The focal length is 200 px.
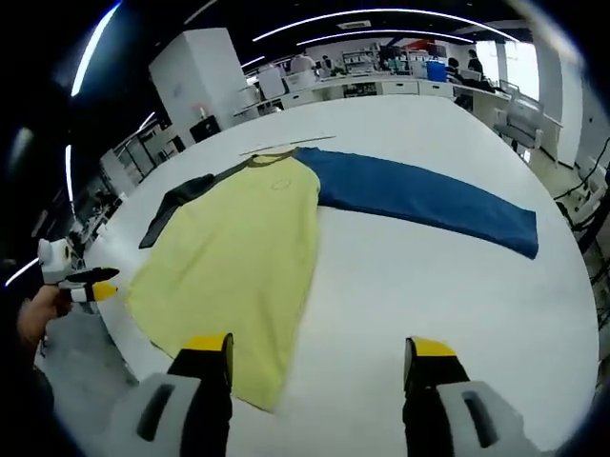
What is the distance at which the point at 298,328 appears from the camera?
0.524ft

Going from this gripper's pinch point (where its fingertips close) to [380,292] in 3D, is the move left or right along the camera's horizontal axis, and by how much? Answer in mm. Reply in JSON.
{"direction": "right", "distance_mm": 45}

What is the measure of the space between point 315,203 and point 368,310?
0.506ft

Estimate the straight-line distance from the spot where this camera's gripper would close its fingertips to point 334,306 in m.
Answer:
0.039

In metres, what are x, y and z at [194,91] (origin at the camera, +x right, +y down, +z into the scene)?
(-1.652, -2.116, 1.791)

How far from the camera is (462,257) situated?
0.158 m

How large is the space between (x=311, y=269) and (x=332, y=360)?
0.089 meters

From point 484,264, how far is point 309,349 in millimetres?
183

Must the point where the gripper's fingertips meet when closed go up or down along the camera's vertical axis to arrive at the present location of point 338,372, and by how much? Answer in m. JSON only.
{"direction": "down", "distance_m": 0.040}

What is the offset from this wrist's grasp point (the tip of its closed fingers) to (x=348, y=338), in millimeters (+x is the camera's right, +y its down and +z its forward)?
(15, 18, 17)

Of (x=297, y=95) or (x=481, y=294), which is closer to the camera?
(x=481, y=294)

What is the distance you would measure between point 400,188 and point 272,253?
0.186 metres

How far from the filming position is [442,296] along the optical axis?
142 mm

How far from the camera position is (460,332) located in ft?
0.385

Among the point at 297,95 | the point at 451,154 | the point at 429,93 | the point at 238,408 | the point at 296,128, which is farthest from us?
the point at 297,95

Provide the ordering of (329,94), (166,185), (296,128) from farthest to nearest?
(329,94)
(166,185)
(296,128)

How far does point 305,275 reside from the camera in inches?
7.58

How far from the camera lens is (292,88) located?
181.4cm

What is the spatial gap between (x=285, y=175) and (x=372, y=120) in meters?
0.332

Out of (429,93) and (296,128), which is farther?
(429,93)

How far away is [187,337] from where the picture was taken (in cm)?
17.5

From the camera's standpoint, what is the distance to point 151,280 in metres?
0.261

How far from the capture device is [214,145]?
0.809 meters

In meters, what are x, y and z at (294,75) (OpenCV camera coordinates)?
(-0.234, -1.919, 1.670)

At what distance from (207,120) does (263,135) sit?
2280mm

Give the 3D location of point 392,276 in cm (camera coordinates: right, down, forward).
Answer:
(6.9, 2.8, 17.0)

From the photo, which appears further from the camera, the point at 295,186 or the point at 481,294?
the point at 295,186
